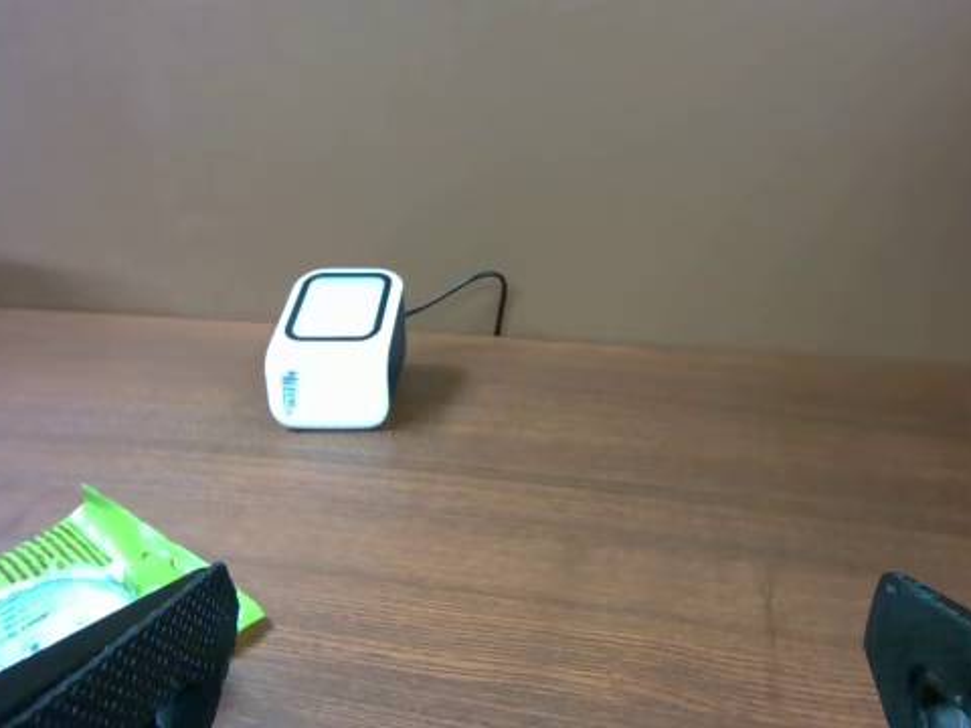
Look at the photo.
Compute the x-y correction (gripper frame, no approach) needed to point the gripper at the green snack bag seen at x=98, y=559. 237 mm to the left, then 163 mm down
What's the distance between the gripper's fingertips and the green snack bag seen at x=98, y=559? 345 mm
